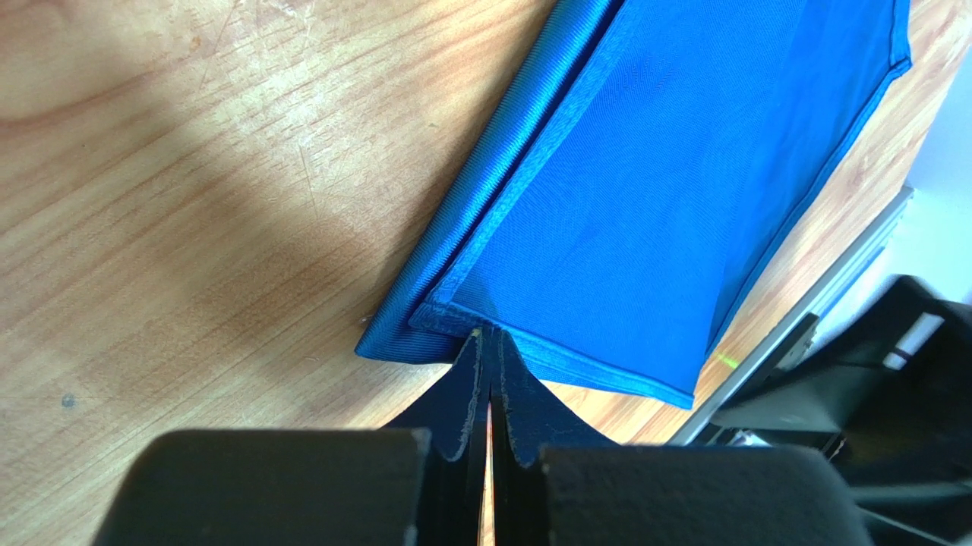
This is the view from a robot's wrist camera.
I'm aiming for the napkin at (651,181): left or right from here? right
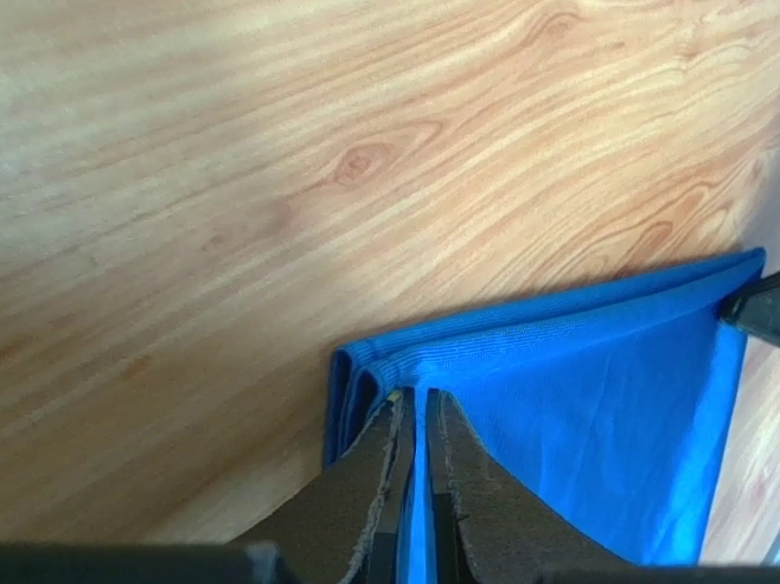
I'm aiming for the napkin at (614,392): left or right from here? right
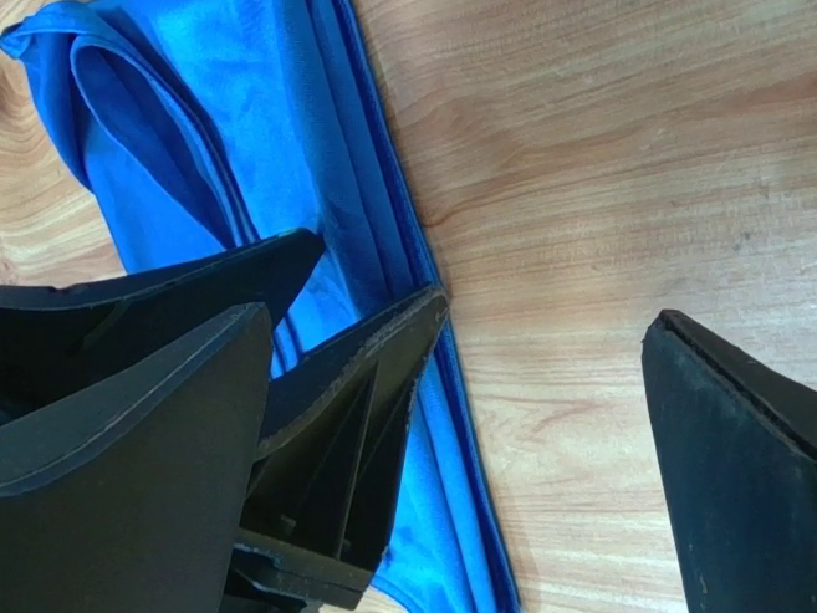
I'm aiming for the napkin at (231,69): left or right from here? left
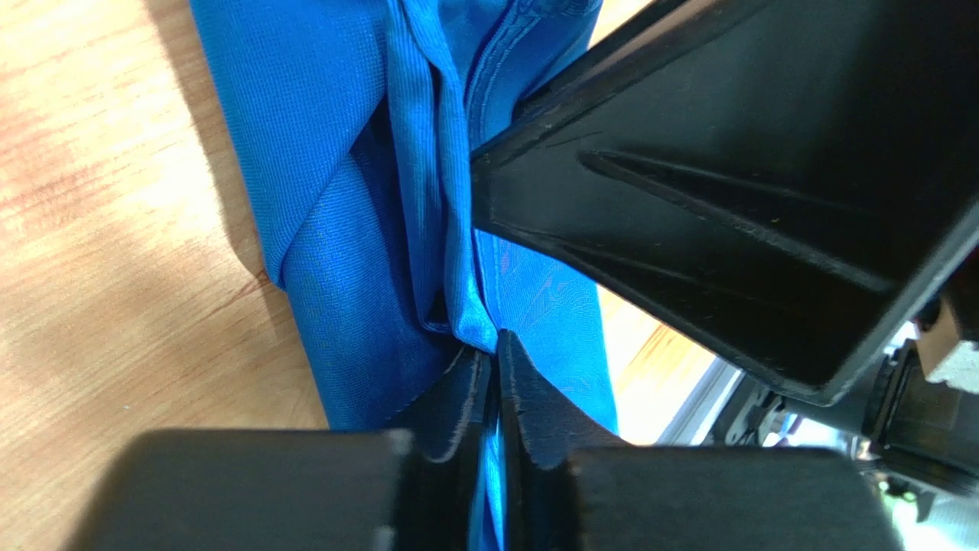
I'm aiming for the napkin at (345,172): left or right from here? left
